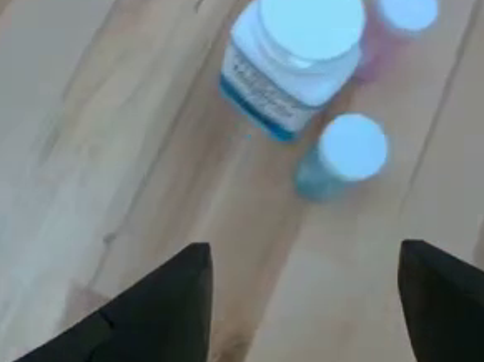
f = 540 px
More than 0.91cm wide: is that true of the small teal bottle at (345, 158)?
Answer:
Yes
Measure the straight-line distance from the pink bottle at (404, 9) to the small teal bottle at (345, 158).
Answer:
Approximately 7.2cm
